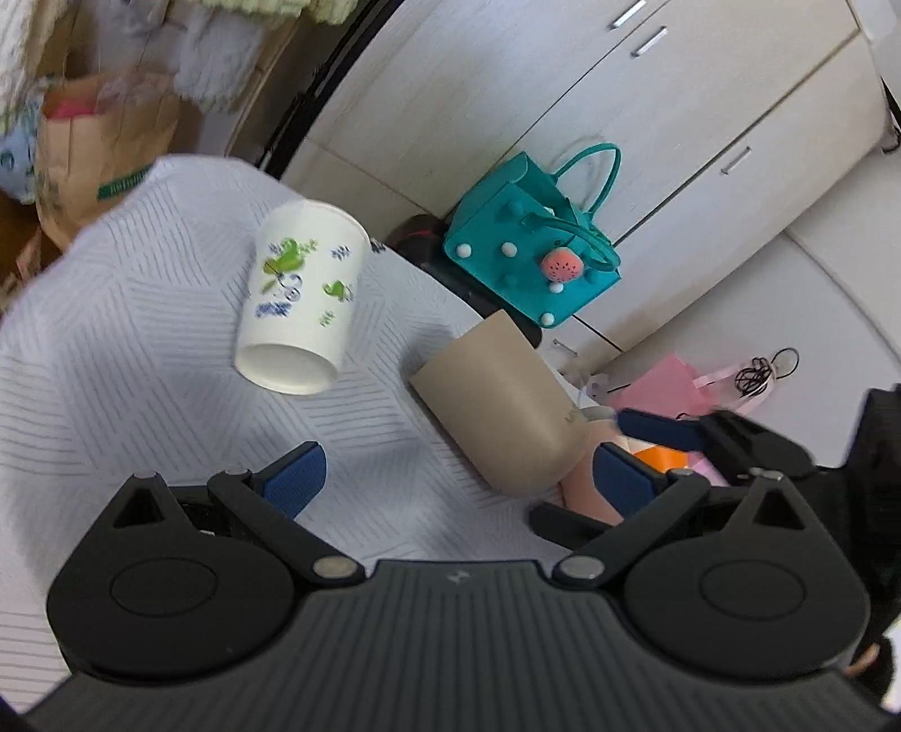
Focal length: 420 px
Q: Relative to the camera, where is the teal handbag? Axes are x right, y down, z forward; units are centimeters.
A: (13.2, -14.4, 72.9)
